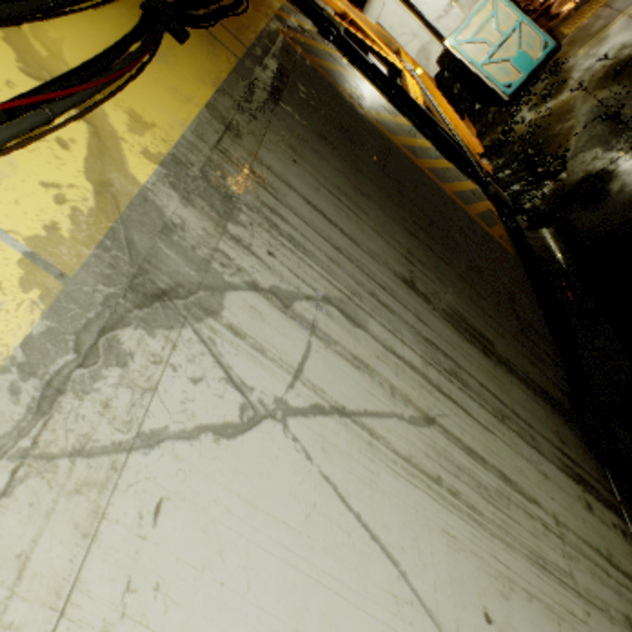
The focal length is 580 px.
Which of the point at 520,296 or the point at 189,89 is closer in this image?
the point at 189,89

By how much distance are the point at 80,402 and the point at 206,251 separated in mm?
1164

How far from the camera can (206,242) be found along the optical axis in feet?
9.57

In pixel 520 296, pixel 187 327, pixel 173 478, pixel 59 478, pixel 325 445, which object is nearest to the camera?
pixel 59 478

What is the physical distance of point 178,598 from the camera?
1.80m

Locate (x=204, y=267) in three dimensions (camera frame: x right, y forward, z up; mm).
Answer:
(-544, 2786, 245)

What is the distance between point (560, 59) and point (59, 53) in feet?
41.3

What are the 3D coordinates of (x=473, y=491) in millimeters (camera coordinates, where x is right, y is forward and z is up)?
(865, 3411, -947)

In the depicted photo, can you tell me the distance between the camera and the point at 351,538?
2478mm

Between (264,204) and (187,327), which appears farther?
(264,204)

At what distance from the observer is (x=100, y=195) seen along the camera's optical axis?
8.31 ft

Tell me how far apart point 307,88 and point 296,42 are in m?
1.22

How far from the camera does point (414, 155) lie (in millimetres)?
7399

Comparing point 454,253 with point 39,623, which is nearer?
point 39,623

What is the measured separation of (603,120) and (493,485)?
8.63 m

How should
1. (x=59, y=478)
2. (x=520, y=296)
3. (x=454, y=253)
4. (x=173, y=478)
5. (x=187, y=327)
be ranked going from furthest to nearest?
(x=520, y=296) → (x=454, y=253) → (x=187, y=327) → (x=173, y=478) → (x=59, y=478)

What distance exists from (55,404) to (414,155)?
252 inches

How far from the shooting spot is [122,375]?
6.83 feet

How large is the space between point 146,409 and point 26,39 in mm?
2092

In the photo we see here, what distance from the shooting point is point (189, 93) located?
377 cm

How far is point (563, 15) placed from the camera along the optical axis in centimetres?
1345

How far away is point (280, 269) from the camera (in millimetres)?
3293

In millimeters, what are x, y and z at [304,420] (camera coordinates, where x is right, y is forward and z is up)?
(-58, 2683, -451)
